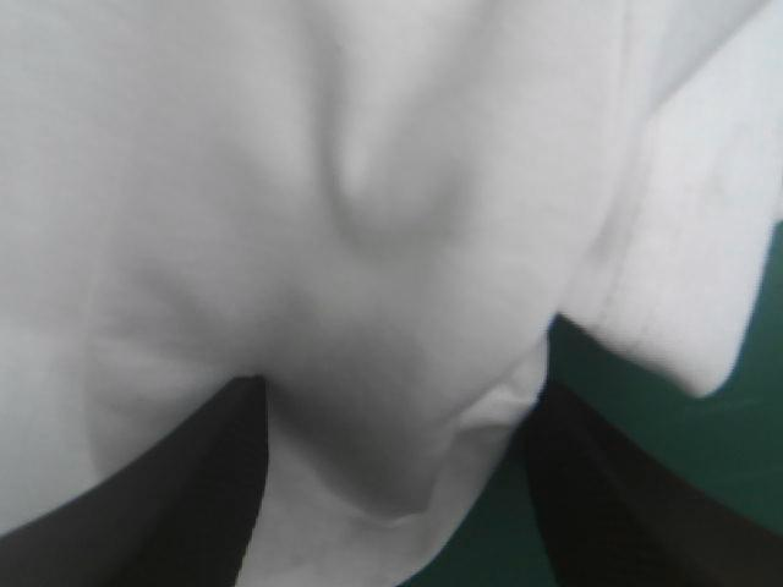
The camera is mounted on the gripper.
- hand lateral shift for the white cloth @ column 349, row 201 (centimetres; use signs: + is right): -0.8
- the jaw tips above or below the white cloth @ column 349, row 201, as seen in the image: below
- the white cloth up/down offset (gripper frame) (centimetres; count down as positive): -4.7
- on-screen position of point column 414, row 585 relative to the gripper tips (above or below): below
